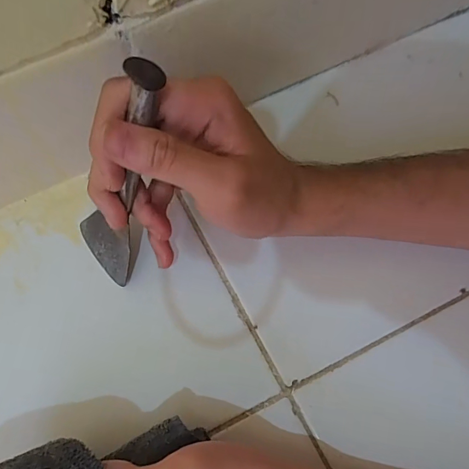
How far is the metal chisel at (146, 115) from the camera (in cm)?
22.2
